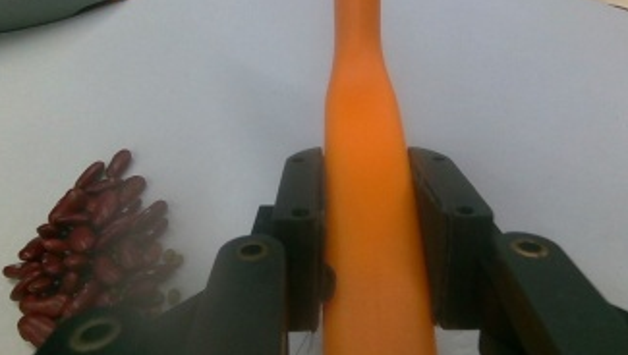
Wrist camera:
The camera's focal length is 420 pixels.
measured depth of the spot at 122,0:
26.6 centimetres
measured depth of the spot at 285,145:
19.4 centimetres
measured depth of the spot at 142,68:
22.8 centimetres
